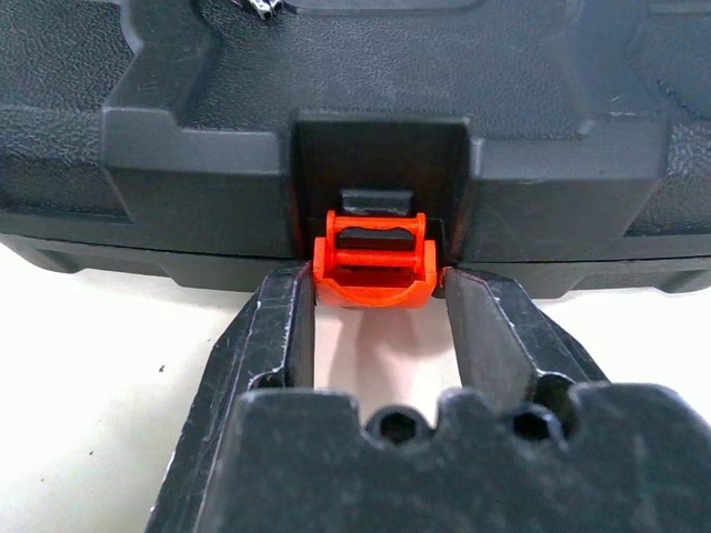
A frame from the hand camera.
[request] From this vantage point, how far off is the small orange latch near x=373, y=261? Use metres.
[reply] 0.100 m
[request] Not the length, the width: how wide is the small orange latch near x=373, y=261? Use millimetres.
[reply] 27 mm
